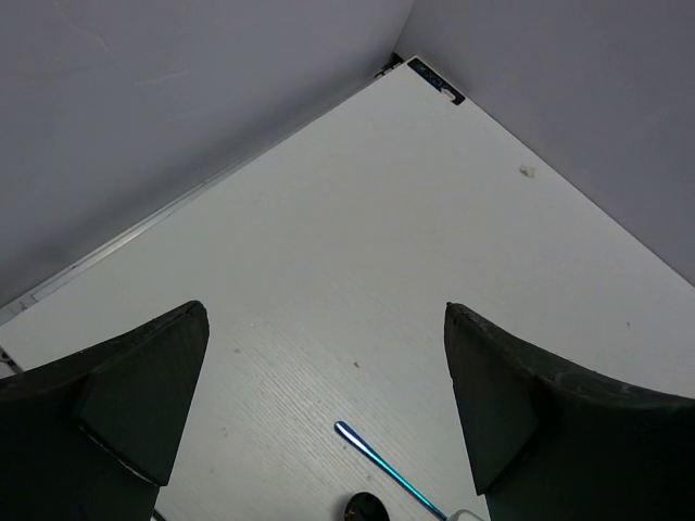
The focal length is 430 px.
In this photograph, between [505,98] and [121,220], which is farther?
[505,98]

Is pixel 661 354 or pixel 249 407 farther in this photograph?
pixel 661 354

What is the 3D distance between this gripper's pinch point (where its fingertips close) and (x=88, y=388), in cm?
8.1

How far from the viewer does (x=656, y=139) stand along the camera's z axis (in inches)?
22.75

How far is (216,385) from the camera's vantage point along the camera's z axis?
0.389m

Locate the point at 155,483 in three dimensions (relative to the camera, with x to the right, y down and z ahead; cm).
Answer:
(-4.7, 5.7, 10.9)

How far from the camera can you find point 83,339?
375 millimetres

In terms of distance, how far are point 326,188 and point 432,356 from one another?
238 millimetres

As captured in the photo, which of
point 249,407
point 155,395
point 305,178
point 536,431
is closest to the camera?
point 536,431

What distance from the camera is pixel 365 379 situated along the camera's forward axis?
433 millimetres

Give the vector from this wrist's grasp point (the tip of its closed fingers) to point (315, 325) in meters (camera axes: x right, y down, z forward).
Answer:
(-0.019, 0.046, 0.296)

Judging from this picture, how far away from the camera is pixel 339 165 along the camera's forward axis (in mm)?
557

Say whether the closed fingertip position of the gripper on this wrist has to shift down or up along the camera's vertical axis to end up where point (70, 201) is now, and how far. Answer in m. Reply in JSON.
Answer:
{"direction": "up", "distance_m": 0.074}

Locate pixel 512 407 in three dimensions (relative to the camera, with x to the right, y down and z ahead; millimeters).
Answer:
(36, 30, 89)

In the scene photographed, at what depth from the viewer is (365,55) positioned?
0.656 meters

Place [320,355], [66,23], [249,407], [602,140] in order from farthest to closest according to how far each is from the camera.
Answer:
[602,140] > [320,355] > [249,407] > [66,23]

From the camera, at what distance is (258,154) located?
0.536m

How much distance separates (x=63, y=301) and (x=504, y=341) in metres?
0.406

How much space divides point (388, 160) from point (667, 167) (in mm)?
392

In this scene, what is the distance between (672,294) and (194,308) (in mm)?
742

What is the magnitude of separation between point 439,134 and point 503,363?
0.605m

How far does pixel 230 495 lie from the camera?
1.158 ft

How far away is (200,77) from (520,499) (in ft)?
1.384

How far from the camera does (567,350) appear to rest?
0.532 metres

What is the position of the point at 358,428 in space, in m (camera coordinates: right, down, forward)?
(0.019, 0.157, 0.409)

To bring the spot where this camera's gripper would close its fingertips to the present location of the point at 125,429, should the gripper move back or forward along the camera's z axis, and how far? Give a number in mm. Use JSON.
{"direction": "back", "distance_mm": 55}

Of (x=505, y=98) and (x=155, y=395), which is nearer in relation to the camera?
(x=155, y=395)
